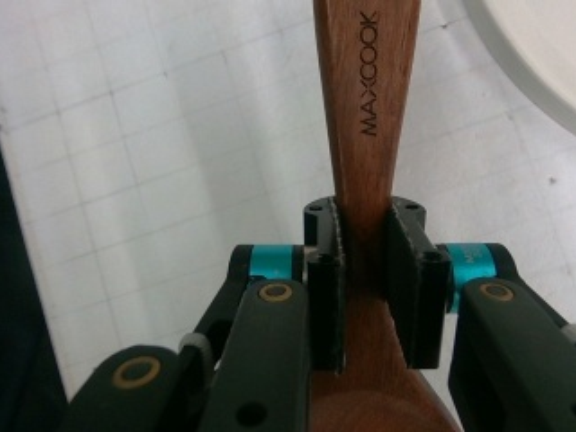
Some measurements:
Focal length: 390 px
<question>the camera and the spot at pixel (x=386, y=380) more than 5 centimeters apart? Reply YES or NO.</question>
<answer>YES</answer>
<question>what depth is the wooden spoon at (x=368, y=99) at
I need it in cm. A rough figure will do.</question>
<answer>8 centimeters</answer>
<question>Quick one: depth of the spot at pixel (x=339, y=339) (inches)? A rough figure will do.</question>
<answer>3 inches</answer>
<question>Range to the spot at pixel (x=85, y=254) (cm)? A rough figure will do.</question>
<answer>16 centimeters</answer>
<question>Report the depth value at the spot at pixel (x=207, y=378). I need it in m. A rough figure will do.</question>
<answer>0.06 meters</answer>
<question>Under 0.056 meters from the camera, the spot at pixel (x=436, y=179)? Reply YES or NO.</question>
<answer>NO</answer>
